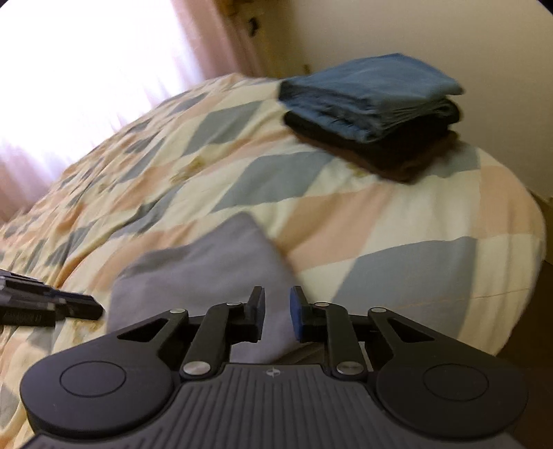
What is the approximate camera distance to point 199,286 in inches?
9.91

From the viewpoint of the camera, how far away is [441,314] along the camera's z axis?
0.171 metres

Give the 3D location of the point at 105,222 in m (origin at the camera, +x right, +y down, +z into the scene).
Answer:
(-0.378, -0.027, 0.486)

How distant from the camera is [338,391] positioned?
4.9 centimetres

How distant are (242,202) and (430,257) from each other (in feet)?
0.838

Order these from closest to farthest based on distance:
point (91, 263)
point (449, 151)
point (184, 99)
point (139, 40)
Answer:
point (449, 151) → point (91, 263) → point (184, 99) → point (139, 40)

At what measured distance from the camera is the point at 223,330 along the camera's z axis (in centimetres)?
7.6

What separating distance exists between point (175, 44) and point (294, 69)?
1027 mm

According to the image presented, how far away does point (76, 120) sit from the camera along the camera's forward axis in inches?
51.56

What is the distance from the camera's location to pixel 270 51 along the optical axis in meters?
1.675

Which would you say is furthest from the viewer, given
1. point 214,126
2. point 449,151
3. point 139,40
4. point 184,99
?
point 139,40

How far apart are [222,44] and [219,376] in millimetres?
2100

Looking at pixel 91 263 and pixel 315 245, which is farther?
pixel 91 263

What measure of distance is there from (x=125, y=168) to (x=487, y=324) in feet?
2.927

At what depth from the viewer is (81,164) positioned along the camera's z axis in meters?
0.967

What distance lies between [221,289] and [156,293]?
0.082 meters

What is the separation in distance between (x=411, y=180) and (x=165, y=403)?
353 mm

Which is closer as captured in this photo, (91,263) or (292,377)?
(292,377)

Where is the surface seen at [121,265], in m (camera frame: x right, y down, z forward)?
(-0.236, 0.047, 0.344)

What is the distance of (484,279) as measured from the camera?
0.179 meters

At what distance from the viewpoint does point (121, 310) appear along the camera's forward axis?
247 millimetres

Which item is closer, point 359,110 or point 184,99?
point 359,110

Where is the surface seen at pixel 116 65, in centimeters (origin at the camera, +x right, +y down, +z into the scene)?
(-110.2, -117.9, 125.1)
